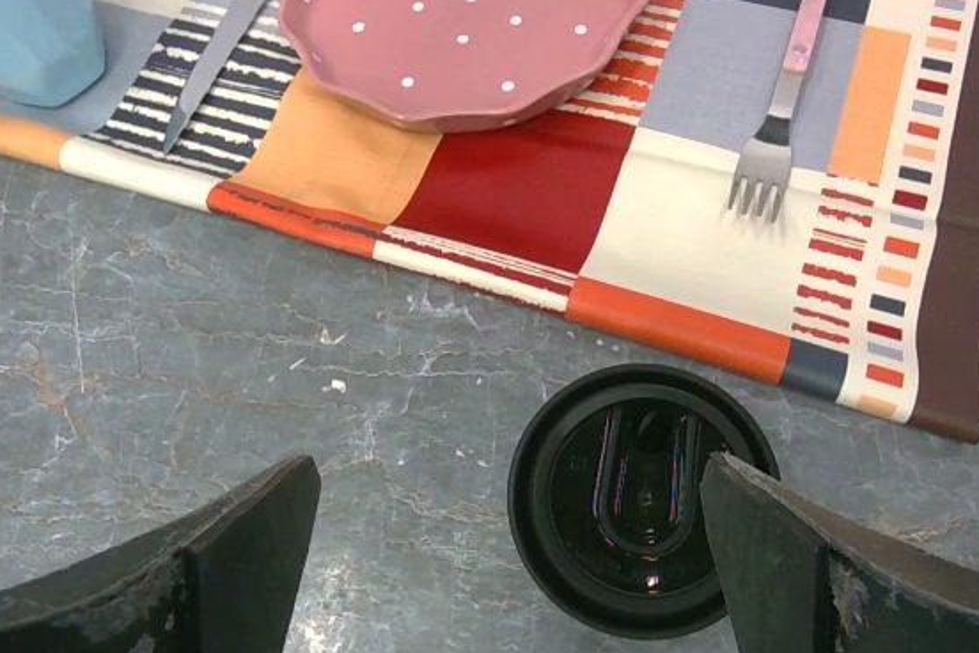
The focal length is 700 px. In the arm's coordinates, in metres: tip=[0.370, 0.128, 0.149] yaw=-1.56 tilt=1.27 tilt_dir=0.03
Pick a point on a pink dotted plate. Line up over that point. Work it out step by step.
Pink dotted plate: pixel (440, 39)
Where the gripper would land: (531, 537)
Error right in the picture ~ -0.046 m
Error up in the picture ~ 0.267 m
Picture right, in the arm's axes = (cos(yaw), sin(yaw)) = (cos(-1.56), sin(-1.56)) = (0.011, -1.000)
Picture up, in the arm's axes = (-sin(yaw), cos(yaw)) = (1.000, 0.011)
Move = error right * picture right + error up * picture up = -0.046 * (0.011, -1.000) + 0.267 * (1.000, 0.011) = (0.266, 0.049) m
Goal = tip + move = (0.370, 0.128) + (0.266, 0.049) = (0.636, 0.177) m
Length of the move = sqrt(0.266**2 + 0.049**2) = 0.270 m
Lined up already (within 0.02 m)? 0.270 >= 0.02, so no
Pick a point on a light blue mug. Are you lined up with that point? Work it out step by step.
Light blue mug: pixel (27, 31)
Where the gripper would land: (531, 537)
Error right in the picture ~ -0.243 m
Error up in the picture ~ 0.251 m
Picture right, in the arm's axes = (cos(yaw), sin(yaw)) = (cos(-1.56), sin(-1.56)) = (0.011, -1.000)
Picture up, in the arm's axes = (-sin(yaw), cos(yaw)) = (1.000, 0.011)
Move = error right * picture right + error up * picture up = -0.243 * (0.011, -1.000) + 0.251 * (1.000, 0.011) = (0.248, 0.246) m
Goal = tip + move = (0.370, 0.128) + (0.248, 0.246) = (0.618, 0.374) m
Length of the move = sqrt(0.248**2 + 0.246**2) = 0.349 m
Lined up (within 0.02 m)? 0.349 >= 0.02, so no
